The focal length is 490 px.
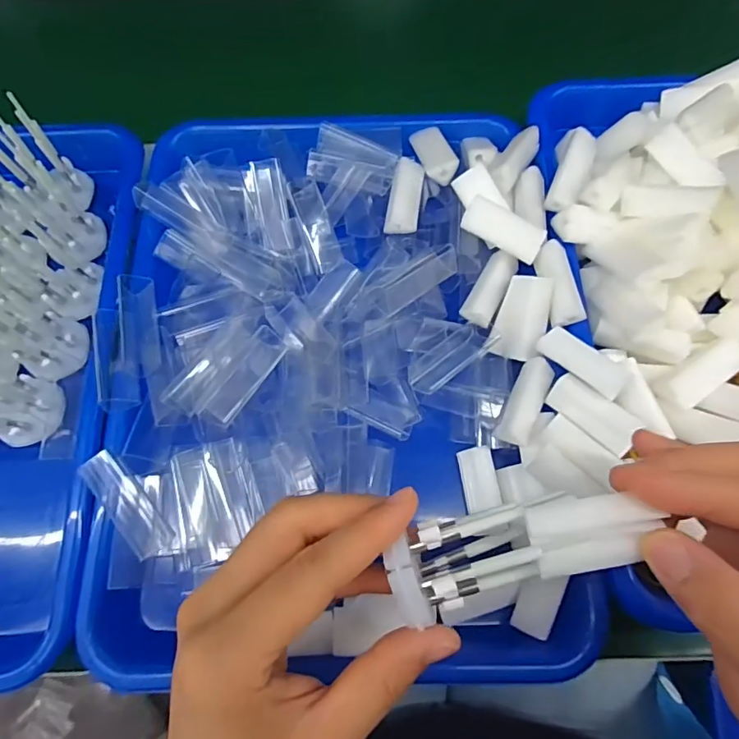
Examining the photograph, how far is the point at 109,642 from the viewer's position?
9.02 inches

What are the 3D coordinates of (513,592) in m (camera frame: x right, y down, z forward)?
(0.069, 0.107, 0.237)

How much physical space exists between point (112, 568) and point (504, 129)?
0.339 m

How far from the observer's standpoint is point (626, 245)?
0.871 feet

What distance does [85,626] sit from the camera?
0.226 metres

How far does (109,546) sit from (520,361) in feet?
0.749

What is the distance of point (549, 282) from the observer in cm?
26.3

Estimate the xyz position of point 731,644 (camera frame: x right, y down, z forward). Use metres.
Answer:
(0.106, 0.080, 0.144)

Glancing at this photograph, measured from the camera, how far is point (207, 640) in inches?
5.88

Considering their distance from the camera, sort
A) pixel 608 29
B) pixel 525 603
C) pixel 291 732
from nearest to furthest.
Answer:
pixel 291 732, pixel 525 603, pixel 608 29

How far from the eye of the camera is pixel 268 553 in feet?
0.575

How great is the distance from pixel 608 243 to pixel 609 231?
0.040ft

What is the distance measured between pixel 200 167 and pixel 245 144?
0.034 meters

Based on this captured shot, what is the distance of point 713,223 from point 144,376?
12.18 inches

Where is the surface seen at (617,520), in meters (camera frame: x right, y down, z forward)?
(0.086, 0.052, 0.170)

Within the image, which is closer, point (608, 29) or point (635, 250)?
point (635, 250)

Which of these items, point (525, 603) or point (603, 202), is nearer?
point (525, 603)

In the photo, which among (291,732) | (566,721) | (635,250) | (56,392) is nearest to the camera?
(291,732)

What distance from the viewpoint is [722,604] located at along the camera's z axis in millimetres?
146

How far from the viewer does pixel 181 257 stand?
297 millimetres

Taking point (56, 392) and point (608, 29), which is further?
point (608, 29)

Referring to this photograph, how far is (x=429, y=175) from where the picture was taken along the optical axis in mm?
306

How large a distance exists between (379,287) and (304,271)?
46 millimetres
